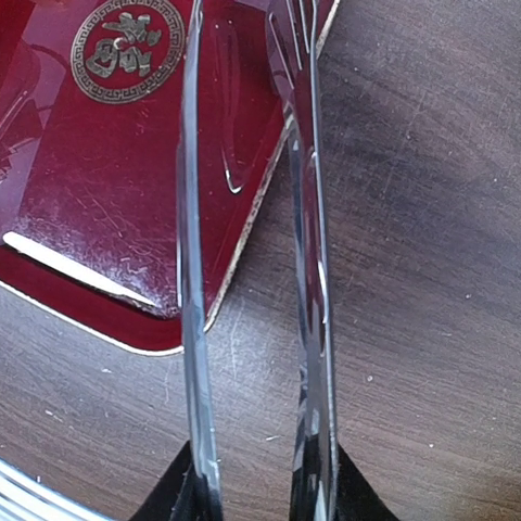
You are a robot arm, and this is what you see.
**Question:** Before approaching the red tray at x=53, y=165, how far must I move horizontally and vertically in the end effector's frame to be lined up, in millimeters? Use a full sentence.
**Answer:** To line the gripper up with the red tray at x=53, y=165 in its own frame, it should move 95 mm left and 66 mm up.

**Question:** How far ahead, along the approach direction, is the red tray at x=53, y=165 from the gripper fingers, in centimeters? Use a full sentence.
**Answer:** The red tray at x=53, y=165 lies ahead of the gripper tips, along the gripper axis, by 9.0 cm.

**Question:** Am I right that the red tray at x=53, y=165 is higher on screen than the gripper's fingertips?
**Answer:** Yes.

